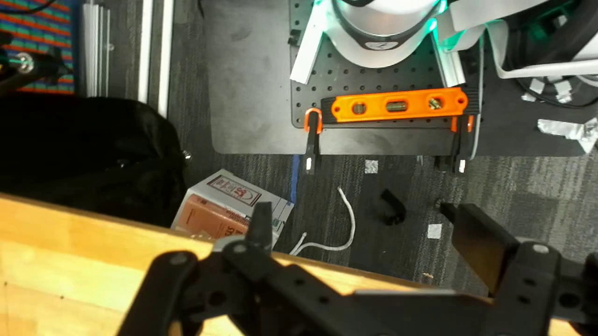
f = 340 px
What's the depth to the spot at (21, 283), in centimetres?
around 57.0 cm

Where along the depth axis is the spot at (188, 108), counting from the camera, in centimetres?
around 140.4 cm

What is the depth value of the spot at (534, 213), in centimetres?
around 124.2 cm

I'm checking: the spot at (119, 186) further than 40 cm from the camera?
yes

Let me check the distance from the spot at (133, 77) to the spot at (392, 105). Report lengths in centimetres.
around 121.3 cm

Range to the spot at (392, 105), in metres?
around 0.495 m

